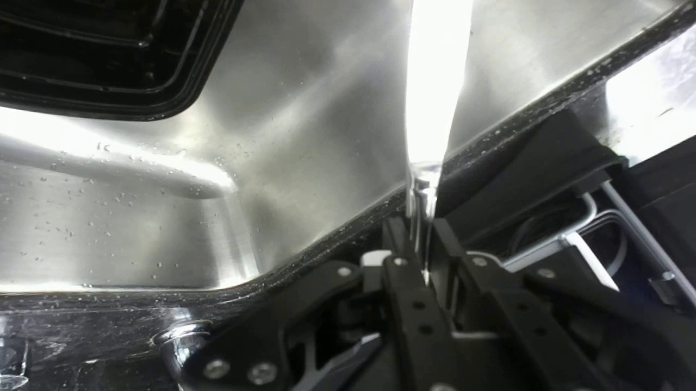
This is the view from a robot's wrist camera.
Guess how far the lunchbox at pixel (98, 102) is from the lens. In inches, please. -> approx. 10.2 in
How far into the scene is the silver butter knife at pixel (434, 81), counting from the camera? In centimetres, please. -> approx. 13.1 cm
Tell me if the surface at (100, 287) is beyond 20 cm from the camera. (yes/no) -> yes
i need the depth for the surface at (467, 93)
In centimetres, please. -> approx. 27.9 cm
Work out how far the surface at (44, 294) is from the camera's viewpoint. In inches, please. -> approx. 9.9 in
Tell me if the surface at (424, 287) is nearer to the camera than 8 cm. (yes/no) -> no
